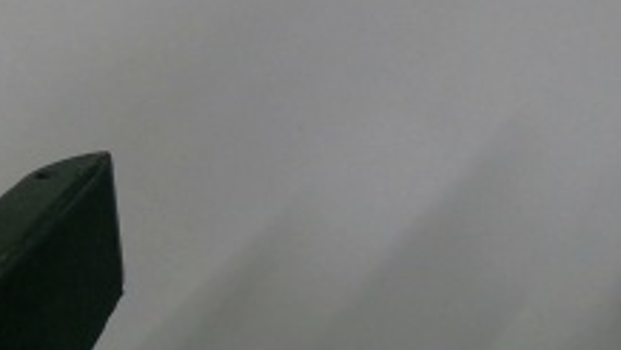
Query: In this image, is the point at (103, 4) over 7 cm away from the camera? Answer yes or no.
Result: yes
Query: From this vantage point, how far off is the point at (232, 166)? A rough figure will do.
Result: approx. 15 cm
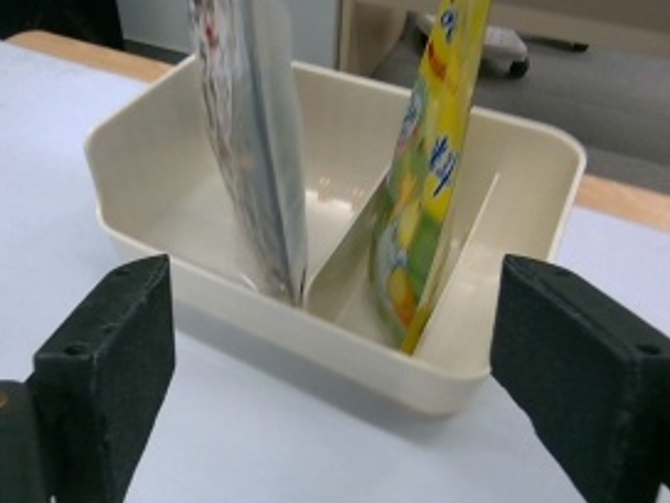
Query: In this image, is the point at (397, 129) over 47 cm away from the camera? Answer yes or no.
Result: no
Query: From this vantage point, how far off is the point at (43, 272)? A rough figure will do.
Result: approx. 32 cm
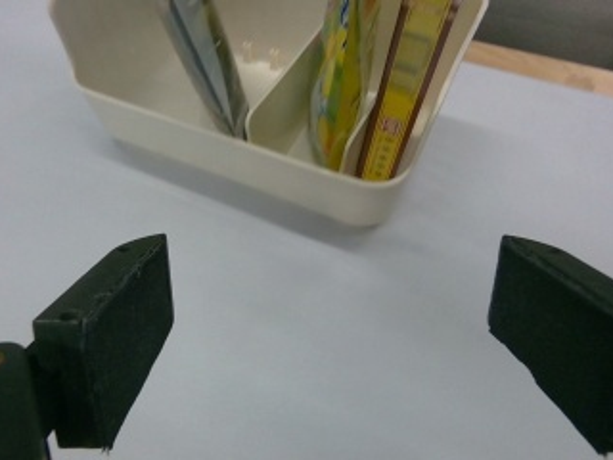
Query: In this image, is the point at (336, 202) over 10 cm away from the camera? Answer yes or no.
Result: yes
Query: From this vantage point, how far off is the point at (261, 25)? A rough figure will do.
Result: approx. 32 cm
